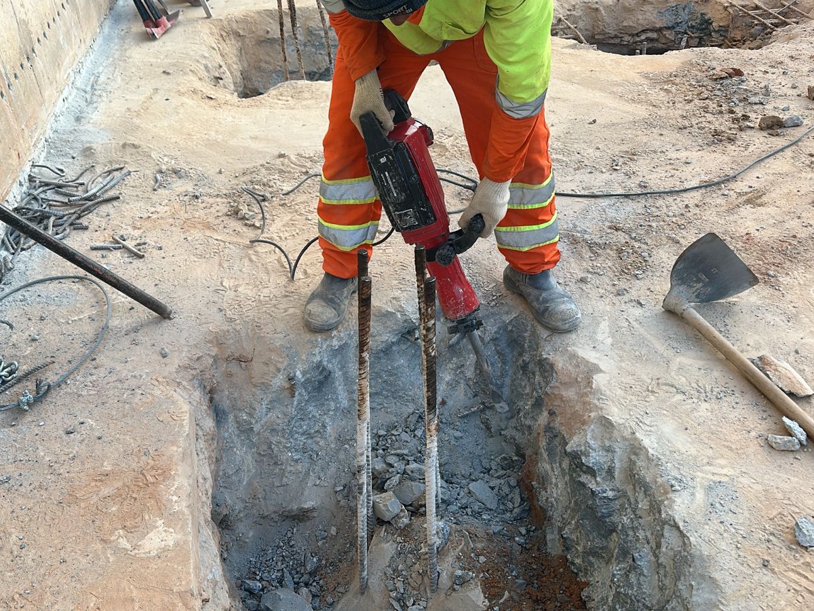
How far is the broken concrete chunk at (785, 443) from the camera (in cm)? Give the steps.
Edge pixels: (766, 441), (800, 445)
Actual span ~ 12.5 cm
Span in pixels = sqrt((800 - 766)**2 + (445 - 441)**2) = 34 px
Focal length ~ 650 px
Distance = focal length * actual span / span in pixels = 650 * 12.5 / 34 = 239.0 cm
